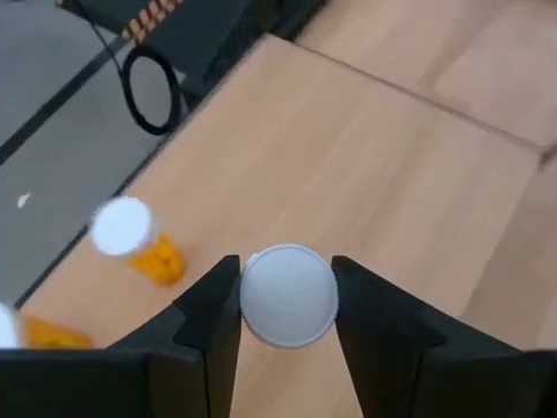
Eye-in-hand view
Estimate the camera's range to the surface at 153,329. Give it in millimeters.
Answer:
63 mm
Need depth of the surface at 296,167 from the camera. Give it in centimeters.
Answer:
23 cm
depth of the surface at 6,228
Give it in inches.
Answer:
47 in
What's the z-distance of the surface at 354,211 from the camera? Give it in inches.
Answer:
8 in
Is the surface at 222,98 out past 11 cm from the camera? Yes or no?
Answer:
yes
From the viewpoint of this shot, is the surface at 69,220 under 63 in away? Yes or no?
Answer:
yes
